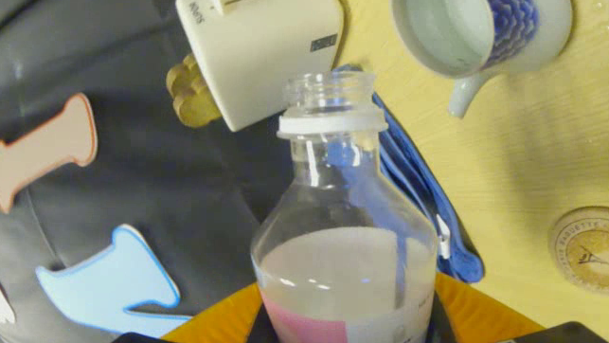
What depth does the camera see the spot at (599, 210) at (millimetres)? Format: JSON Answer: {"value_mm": 125}
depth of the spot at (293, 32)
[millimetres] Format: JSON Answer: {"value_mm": 265}
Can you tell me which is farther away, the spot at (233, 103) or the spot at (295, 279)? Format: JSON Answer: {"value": "spot at (233, 103)"}
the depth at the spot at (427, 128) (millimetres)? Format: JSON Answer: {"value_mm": 265}
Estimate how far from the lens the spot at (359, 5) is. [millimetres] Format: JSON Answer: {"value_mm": 248}
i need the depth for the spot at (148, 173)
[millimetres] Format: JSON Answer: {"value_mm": 411}
